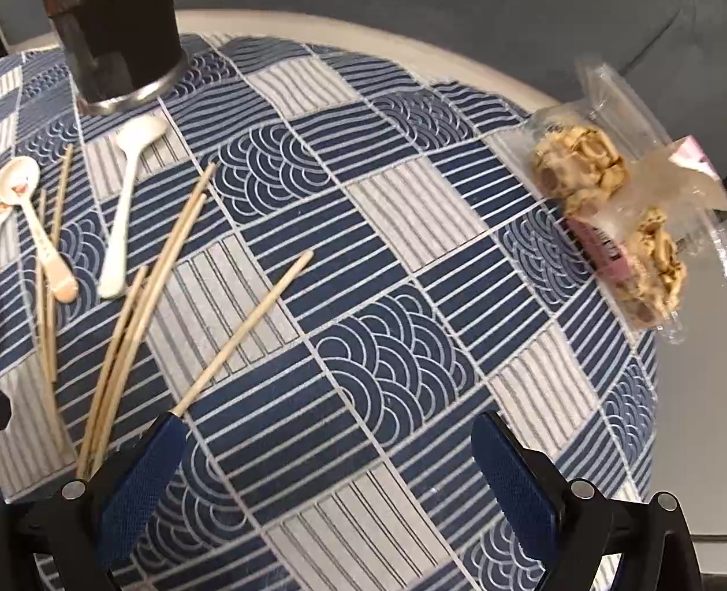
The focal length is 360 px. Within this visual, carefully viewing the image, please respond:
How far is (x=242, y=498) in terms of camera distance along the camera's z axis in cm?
14.5

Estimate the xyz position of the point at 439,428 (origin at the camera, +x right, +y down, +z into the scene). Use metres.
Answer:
(0.042, 0.071, 0.179)

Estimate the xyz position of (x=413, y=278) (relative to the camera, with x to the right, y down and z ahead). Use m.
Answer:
(0.029, -0.010, 0.208)

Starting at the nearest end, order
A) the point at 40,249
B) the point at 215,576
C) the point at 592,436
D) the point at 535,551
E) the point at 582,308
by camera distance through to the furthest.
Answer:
the point at 535,551 < the point at 215,576 < the point at 40,249 < the point at 592,436 < the point at 582,308

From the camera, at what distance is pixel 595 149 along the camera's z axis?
0.263 meters

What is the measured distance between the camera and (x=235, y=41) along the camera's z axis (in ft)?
0.897

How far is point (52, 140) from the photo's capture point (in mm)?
194

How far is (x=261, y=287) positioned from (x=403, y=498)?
0.444 ft

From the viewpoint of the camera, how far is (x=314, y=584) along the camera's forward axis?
135 millimetres

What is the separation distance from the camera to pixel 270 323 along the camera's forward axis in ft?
0.591

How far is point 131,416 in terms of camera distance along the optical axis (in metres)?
0.145

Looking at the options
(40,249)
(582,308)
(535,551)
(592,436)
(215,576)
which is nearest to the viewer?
(535,551)

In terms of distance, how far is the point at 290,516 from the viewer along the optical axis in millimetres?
147

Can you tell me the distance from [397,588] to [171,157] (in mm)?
302

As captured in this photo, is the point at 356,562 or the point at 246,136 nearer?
the point at 356,562

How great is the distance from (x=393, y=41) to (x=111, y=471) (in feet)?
1.360

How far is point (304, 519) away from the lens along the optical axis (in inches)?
5.81

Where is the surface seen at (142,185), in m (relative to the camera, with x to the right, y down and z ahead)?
(-0.143, -0.075, 0.194)

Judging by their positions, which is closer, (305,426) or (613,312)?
(305,426)

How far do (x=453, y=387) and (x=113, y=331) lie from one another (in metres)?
0.191

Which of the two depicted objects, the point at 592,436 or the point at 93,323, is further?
the point at 592,436

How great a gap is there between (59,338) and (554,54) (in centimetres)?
48.8

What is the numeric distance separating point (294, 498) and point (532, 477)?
121mm
